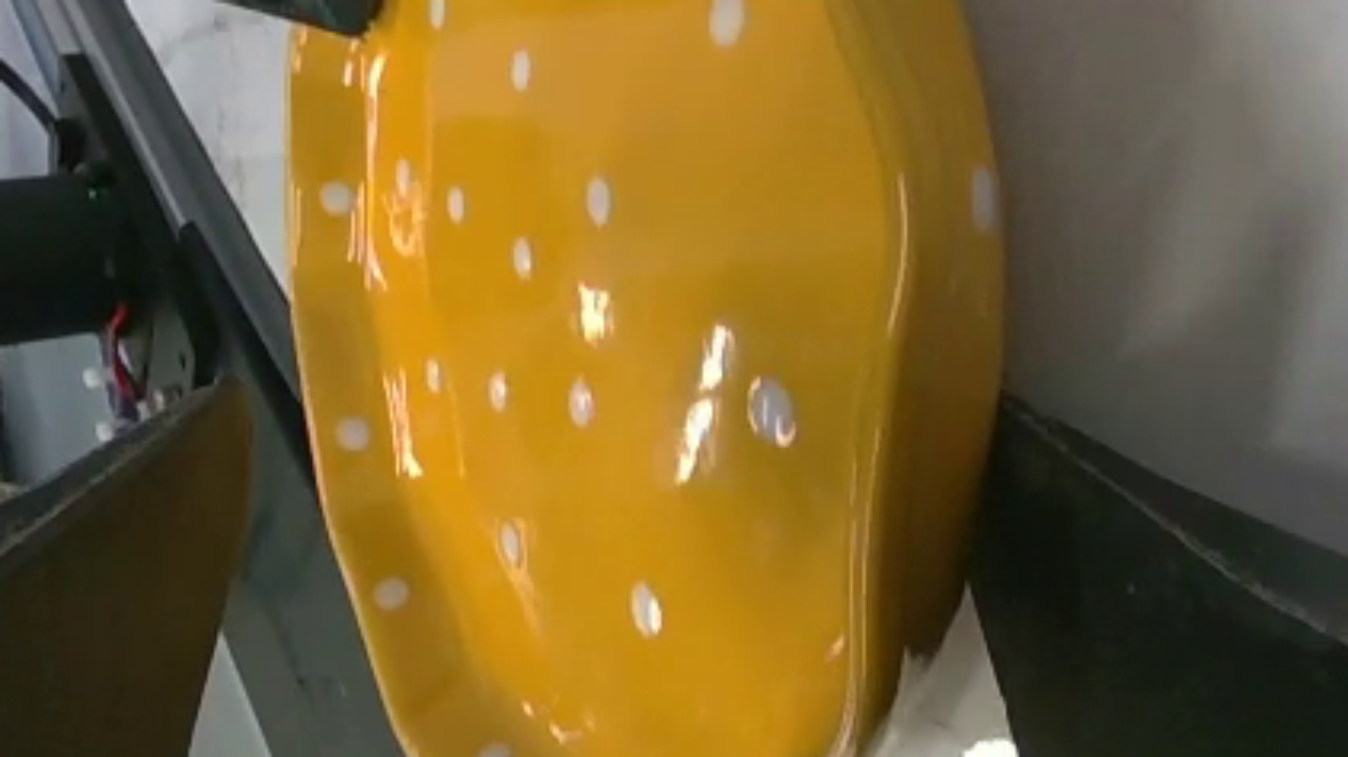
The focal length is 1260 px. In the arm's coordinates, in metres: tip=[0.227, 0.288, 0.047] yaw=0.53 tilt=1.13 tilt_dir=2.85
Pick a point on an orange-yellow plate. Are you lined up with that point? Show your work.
Orange-yellow plate: pixel (646, 196)
Spot straight below the gripper: (740, 385)
Error right in the picture ≈ -0.020 m
Error up in the picture ≈ 0.022 m
Picture right, in the arm's axes = (cos(yaw), sin(yaw)) = (cos(0.53), sin(0.53)) = (0.863, 0.506)
Picture up, in the arm's axes = (-sin(yaw), cos(yaw)) = (-0.506, 0.863)
Move = error right × picture right + error up × picture up = -0.020 × (0.863, 0.506) + 0.022 × (-0.506, 0.863) = (-0.028, 0.009) m
Target = tip + move = (0.227, 0.288) + (-0.028, 0.009) = (0.199, 0.297) m
Distance to move = √((-0.028)² + 0.009²) = 0.029 m
Lined up (within 0.02 m)? 0.029 ≥ 0.02, so no
